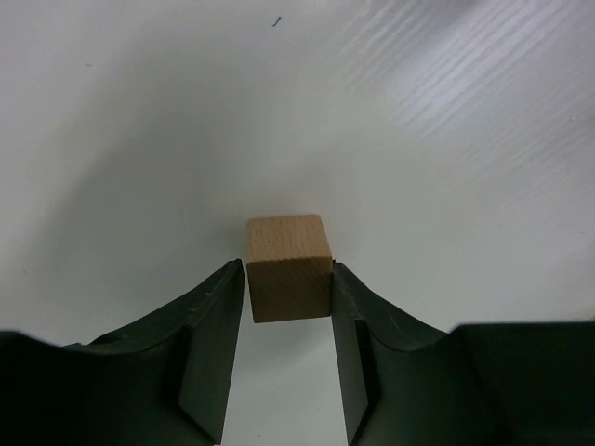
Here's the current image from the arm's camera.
Give me the range from the camera to the tan block. (Unit: meters) Round it. Leave out the unit.
=> 0.13
